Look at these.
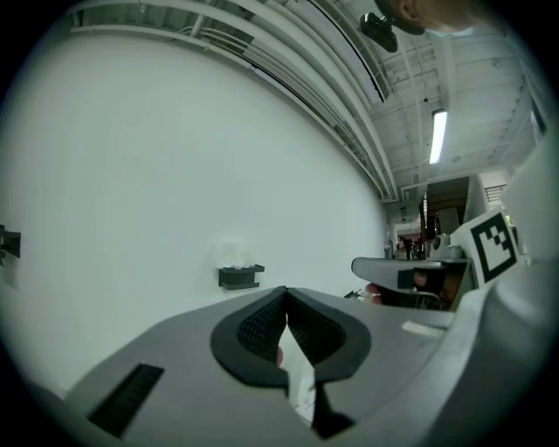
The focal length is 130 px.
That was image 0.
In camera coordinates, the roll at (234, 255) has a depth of 18.6 in.
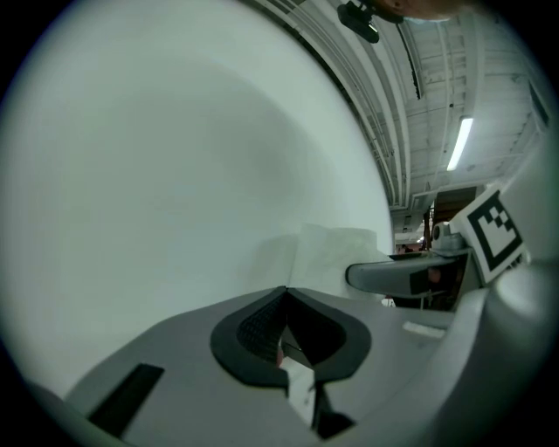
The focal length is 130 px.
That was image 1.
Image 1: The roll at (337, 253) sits 5.5 in from the camera.
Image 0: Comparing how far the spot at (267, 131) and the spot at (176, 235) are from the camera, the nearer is the spot at (176, 235).
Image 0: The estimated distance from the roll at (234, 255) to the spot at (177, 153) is 19.5 in.
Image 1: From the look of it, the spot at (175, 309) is 3.1 in from the camera.
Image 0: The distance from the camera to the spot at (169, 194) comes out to 16.3 in.
